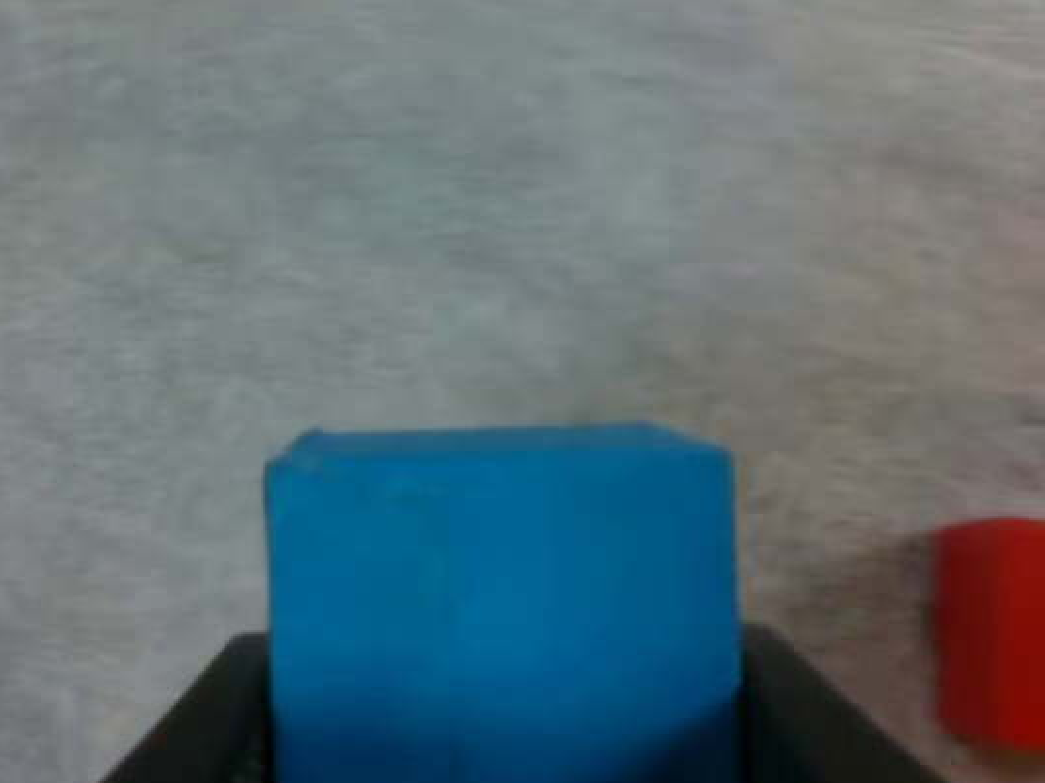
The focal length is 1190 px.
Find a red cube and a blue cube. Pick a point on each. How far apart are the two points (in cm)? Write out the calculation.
Red cube: at (991, 632), depth ~ 22.0 cm
Blue cube: at (500, 615), depth ~ 10.9 cm
Offset across the image ~ 9.9 cm
Depth offset = 22.0 - 10.9 = 11.1 cm
Total distance = sqrt(offset across the image**2 + depth offset**2) = sqrt(9.9**2 + 11.1**2) = 14.9 cm
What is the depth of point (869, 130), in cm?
26.4
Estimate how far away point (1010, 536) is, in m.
0.220
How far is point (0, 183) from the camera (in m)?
0.277
